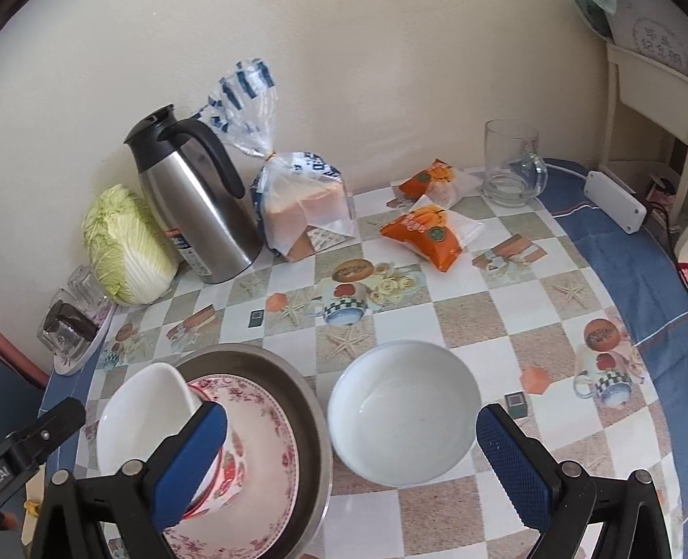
Operator: If I'm looking through this camera, how far away is point (181,479), in centimeters? Write numbers in words.
Robot: six centimetres
Operator: Estimate depth: point (154,289). Report lengths in centimeters. Write numbers in words.
Robot: forty-three centimetres
Operator: is point (522,136) further away than 70 centimetres from cam
(yes/no)
Robot: no
Operator: Does point (236,244) sit beyond the 70 centimetres mark from the camera? (yes/no)
Robot: no
Operator: What is the distance between point (522,136) and point (522,176), measured point to point, in centimeters? Write numbers in words.
Robot: seven centimetres
Operator: what is distance of point (522,176) to the camera
Report lengths in centimeters. Write numbers in words.
Robot: thirty-five centimetres
Operator: Let me check the distance from point (374,321) to point (236,244). Report lengths in centimeters. Write numbers in words.
Robot: twenty-four centimetres
Operator: How much is the distance from point (154,289) to point (384,334), in centimeters? Write numbers in words.
Robot: thirty-eight centimetres
